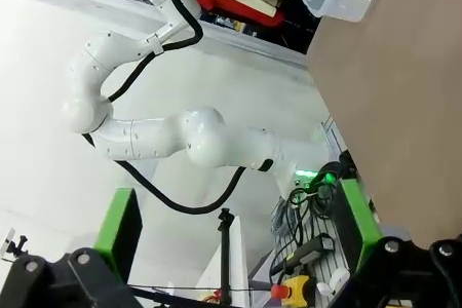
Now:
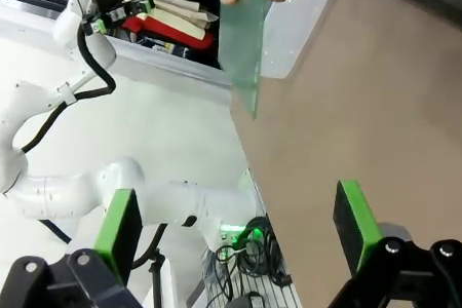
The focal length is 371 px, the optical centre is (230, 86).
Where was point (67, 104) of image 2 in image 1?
[155, 54]
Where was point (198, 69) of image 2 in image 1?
[267, 47]
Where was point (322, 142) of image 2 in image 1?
[394, 65]
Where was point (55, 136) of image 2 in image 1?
[129, 107]
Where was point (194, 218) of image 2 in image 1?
[271, 161]
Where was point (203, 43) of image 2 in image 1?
[274, 21]
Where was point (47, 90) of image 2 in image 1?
[137, 41]
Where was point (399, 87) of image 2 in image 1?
[458, 5]
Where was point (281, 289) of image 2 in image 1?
hidden
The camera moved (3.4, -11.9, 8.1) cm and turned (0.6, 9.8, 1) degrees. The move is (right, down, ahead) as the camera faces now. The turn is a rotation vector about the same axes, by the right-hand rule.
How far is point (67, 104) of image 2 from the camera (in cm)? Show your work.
Same point in image 1: (155, 54)
Lens distortion: too large to triangulate
Depth by eye: about 87.2 cm
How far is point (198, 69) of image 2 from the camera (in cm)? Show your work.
Same point in image 1: (267, 47)
Lens distortion: small
With the camera's turn undone = (267, 47) rotated by (-0.6, -9.8, -1) degrees = (203, 51)
Parallax in y = 51 - 69 = -18 px
Pixels from centre = 51 - 86 = -35 px
Depth = (focal length * move down - pixels from centre * move ahead) / parallax = (371 * (-11.9) - (-35) * 8.1) / (-18) = (-4414.9 - (-283.5)) / (-18) = -4131.4 / (-18) = 229.5 cm
